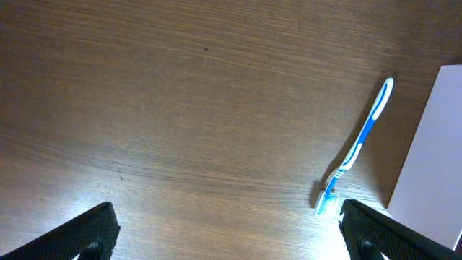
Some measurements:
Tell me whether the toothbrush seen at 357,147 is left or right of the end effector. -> right
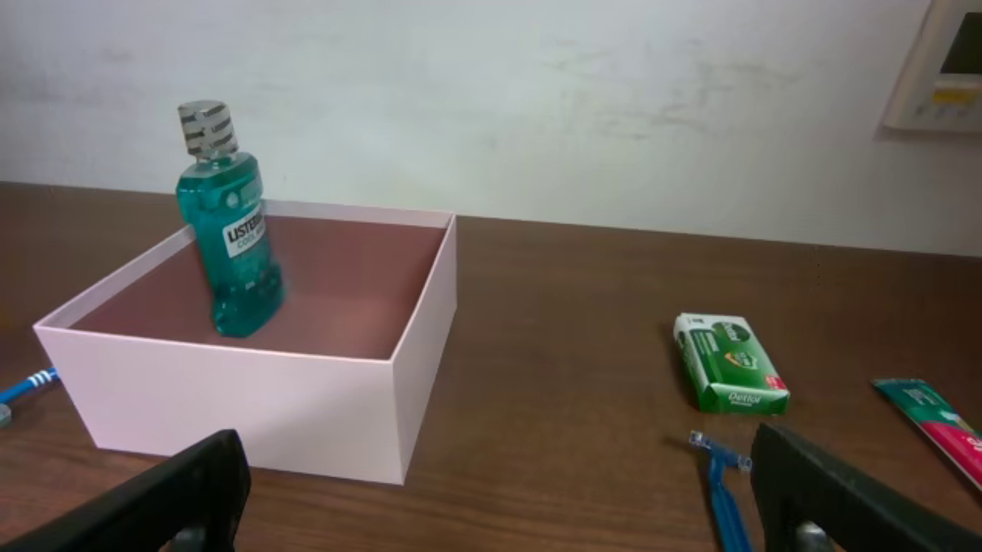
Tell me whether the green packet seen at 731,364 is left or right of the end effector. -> right
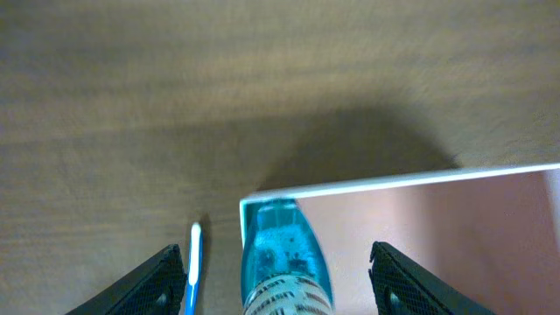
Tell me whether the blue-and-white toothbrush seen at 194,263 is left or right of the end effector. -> left
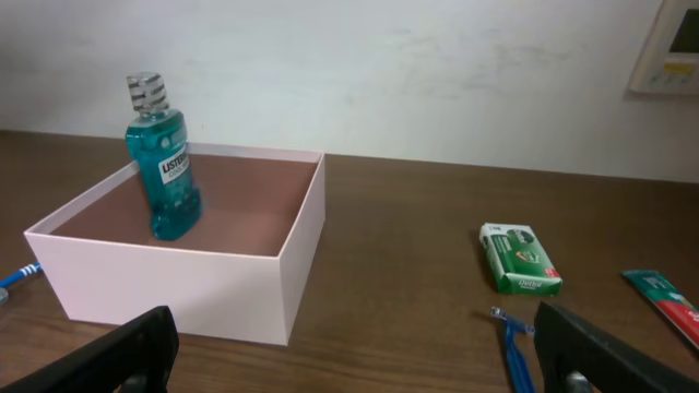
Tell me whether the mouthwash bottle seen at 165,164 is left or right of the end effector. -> left
